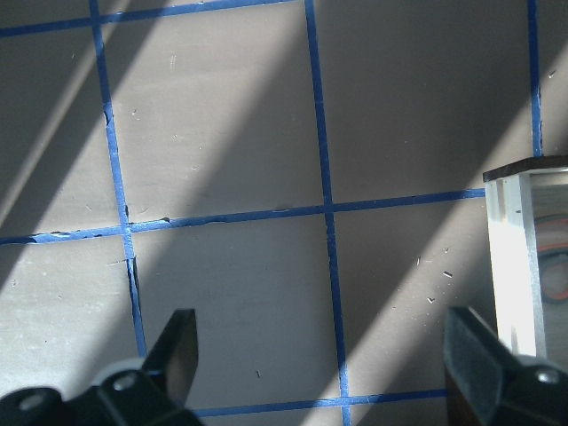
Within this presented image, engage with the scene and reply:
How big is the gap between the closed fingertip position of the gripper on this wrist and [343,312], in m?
0.334

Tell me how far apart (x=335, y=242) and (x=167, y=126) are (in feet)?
0.759

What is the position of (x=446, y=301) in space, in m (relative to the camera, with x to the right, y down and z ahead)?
(0.177, 0.102, 0.472)

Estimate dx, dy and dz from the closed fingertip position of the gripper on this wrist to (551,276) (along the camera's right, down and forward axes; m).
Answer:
(0.206, 0.016, 0.186)

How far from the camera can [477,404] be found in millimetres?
116

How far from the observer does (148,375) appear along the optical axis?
105mm

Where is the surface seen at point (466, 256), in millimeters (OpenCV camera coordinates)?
(196, 51, 465)

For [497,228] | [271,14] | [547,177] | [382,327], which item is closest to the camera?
[547,177]

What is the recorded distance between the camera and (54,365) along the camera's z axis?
507 mm

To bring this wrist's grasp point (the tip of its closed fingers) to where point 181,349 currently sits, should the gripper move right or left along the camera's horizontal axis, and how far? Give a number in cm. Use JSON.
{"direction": "left", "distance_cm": 4.4}

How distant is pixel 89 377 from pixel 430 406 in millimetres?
413

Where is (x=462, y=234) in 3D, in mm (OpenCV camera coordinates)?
(191, 26, 462)

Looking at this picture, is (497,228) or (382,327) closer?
(497,228)

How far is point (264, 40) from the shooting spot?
45.3 centimetres

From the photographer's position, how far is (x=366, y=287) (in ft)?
1.559

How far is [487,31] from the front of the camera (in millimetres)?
437

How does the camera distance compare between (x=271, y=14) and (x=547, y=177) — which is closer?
(x=547, y=177)

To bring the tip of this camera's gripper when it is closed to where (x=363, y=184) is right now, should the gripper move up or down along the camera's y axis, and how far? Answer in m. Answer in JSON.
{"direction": "up", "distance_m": 0.069}

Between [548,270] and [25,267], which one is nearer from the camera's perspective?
[548,270]

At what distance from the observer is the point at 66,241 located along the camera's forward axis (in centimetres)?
48.8

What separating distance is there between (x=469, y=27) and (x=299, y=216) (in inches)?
10.63

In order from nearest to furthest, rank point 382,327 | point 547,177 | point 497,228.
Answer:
1. point 547,177
2. point 497,228
3. point 382,327

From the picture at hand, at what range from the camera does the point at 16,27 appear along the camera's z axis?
1.526ft

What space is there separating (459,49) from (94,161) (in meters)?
0.423

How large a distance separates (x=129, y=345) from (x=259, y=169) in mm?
265

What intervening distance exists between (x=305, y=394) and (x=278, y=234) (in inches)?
7.69

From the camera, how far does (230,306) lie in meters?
0.487
